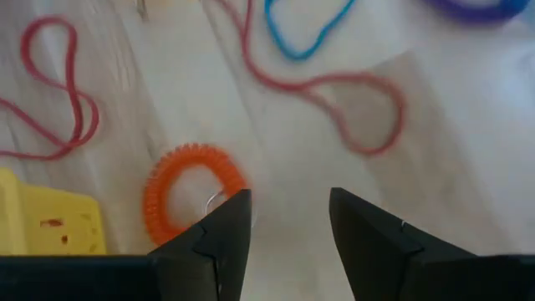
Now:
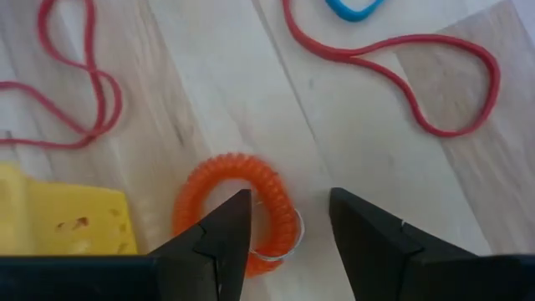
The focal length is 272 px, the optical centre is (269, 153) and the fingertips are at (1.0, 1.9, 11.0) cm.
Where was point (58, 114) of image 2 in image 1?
[36, 127]
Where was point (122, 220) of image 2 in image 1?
[94, 224]
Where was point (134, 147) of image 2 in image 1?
[108, 159]
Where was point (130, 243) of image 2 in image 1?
[100, 245]
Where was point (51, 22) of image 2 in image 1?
[34, 47]
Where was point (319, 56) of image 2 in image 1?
[270, 87]
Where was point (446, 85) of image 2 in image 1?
[369, 114]
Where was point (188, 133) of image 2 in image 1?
[157, 148]
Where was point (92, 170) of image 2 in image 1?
[67, 179]
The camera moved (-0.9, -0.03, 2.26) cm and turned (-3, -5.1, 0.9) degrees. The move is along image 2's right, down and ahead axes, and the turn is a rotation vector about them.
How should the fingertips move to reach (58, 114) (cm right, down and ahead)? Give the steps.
Same point in image 1: (36, 127)
Lens distortion: small
Corrected for the turn = (36, 127) rotated by (3, 5.1, -0.9) degrees = (73, 118)
Disparity in x = 73 - 58 = 15 px
Pixels from centre = 73 - 269 = -196 px
Depth = (focal length * move right - pixels from centre * move ahead) / disparity = (272 * (-0.9) - (-196) * 2.26) / 15 = (-244.8 - (-442.96)) / 15 = 198.16 / 15 = 13.2 cm
Right of the camera: about -10.4 cm
Down from the camera: about -1.9 cm
From the fingertips = (right, down, depth) - fingertips = (-10.4, -1.9, 13.2) - (1.0, 1.9, 11.0) = (-11.4, -3.8, 2.2) cm
If I closed now, would that point be between the fingertips? no
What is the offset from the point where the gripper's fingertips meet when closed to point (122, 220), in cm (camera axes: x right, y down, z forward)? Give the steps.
Same point in image 1: (94, 224)
Lens distortion: small, but the point shifts too little to triangulate reliably
Depth by eye: about 11.4 cm
Right of the camera = (x - centre x) * depth / focal length = (122 - 269) * 11.4 / 272 = -6.2 cm
Down from the camera = (y - centre y) * depth / focal length = (220 - 153) * 11.4 / 272 = 2.8 cm
From the fingertips = (right, down, depth) - fingertips = (-6.2, 2.8, 11.4) - (1.0, 1.9, 11.0) = (-7.2, 0.9, 0.4) cm
If I closed now, would that point be between the fingertips? no
